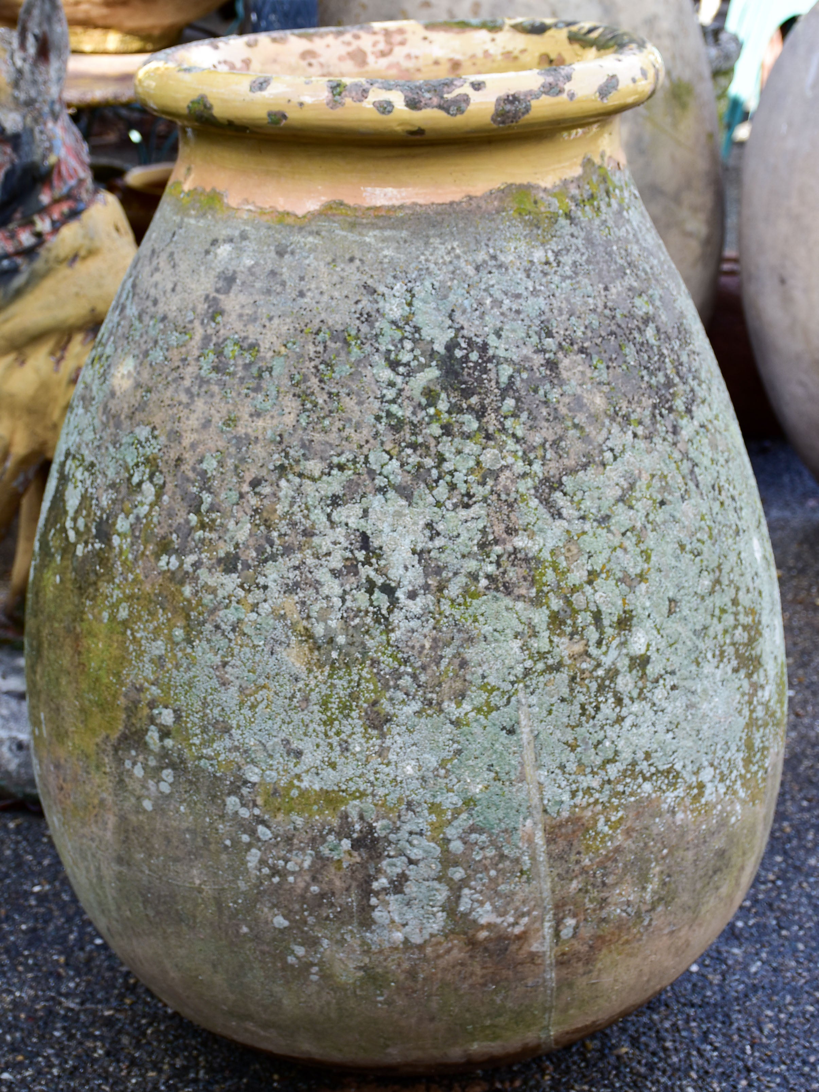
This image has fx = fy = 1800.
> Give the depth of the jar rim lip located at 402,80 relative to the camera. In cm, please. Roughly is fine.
Depth: 136 centimetres.
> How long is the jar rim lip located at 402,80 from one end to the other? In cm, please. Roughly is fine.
37 centimetres end to end.
